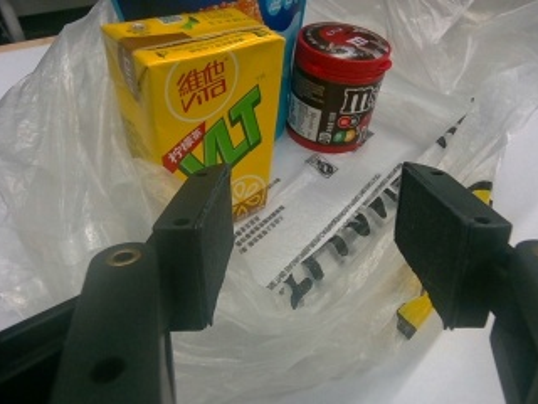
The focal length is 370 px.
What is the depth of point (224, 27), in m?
0.15
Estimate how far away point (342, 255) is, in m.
0.17
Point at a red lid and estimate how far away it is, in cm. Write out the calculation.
Location: (343, 51)
Edges: (298, 47), (390, 57)
Size in pixels = sqrt((390 - 298)^2 + (57 - 47)^2) = 93 px
Actual size ≈ 6.0 cm
Distance from the camera = focal length * actual size / size in pixels = 370 * 6.0 / 93 = 23.9 cm
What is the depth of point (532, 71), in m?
0.22
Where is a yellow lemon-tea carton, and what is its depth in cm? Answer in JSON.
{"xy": [197, 93], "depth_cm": 14.6}
